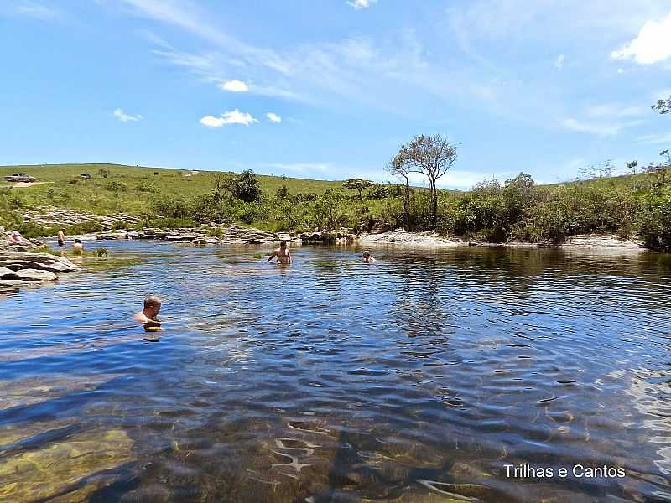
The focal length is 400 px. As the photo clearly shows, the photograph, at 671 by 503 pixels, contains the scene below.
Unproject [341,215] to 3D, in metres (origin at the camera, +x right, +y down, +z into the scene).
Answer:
(0.94, -5.35, 60.34)

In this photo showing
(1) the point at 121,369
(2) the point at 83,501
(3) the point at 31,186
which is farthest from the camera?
(3) the point at 31,186

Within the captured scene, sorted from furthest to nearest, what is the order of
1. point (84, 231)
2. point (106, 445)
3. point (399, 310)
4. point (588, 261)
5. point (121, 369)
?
point (84, 231) > point (588, 261) > point (399, 310) > point (121, 369) > point (106, 445)

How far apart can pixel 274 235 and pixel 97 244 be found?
68.0ft

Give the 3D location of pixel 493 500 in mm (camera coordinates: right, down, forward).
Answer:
(1421, 2243, 3617)

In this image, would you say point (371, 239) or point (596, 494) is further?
point (371, 239)

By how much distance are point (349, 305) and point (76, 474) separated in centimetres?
935

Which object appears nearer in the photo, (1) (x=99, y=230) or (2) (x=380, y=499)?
(2) (x=380, y=499)

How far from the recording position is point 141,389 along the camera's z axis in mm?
6246

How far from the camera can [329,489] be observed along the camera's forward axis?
381 cm

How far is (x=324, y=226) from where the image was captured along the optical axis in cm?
5778

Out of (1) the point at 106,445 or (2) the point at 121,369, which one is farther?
(2) the point at 121,369

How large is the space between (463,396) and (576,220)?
43130 mm

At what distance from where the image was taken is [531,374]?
687 cm

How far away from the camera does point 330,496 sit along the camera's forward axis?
3.70m

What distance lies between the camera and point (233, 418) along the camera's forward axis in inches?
207

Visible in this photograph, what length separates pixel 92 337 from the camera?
9.12 m

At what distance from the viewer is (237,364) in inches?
290

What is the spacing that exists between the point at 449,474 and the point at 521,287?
1370cm

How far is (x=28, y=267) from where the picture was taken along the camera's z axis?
18406mm

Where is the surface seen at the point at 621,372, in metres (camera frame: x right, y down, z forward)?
(4.90, 2.08, 6.90)

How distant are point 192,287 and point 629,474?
49.2ft

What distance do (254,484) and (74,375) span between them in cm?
469
